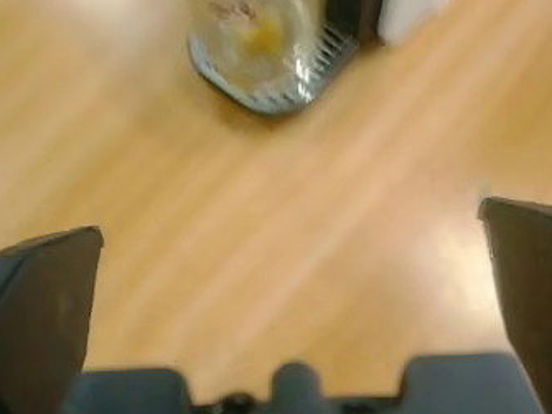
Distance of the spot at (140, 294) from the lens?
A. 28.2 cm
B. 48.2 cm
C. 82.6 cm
A. 28.2 cm
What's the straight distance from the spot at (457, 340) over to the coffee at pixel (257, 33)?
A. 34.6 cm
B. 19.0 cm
B. 19.0 cm
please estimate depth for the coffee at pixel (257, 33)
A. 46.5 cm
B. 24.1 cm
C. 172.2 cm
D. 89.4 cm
B. 24.1 cm
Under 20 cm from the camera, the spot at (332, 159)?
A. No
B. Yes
A. No
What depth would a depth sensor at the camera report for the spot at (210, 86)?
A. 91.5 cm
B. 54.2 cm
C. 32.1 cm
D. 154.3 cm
C. 32.1 cm
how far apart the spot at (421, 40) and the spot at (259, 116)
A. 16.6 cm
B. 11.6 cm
B. 11.6 cm
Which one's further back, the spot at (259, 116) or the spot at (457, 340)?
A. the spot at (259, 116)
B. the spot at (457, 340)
A. the spot at (259, 116)
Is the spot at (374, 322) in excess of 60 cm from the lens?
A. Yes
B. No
B. No
